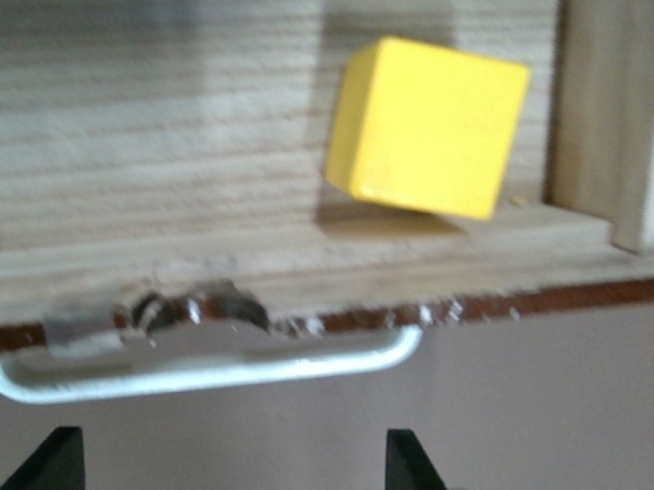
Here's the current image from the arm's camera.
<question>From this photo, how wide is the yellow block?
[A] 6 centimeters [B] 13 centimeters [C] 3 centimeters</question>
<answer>[A]</answer>
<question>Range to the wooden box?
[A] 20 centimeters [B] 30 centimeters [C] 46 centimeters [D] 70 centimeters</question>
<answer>[A]</answer>
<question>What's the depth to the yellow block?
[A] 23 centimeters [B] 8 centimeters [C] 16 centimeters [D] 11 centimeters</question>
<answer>[C]</answer>
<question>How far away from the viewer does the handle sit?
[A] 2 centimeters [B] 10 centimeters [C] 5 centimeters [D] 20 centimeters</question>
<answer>[D]</answer>
